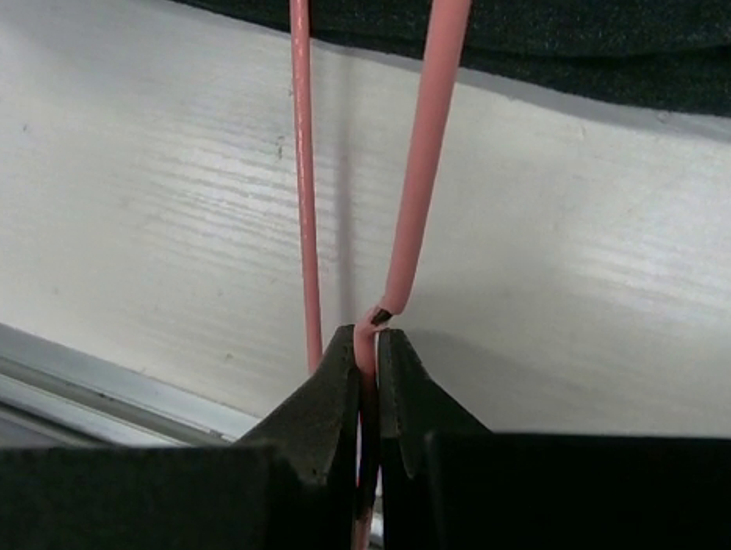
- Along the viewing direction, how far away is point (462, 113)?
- Roughly 5.8 inches.
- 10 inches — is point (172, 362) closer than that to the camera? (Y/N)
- Y.
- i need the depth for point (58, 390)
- Roughly 7.6 inches.
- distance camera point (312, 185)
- Roughly 6.2 inches.
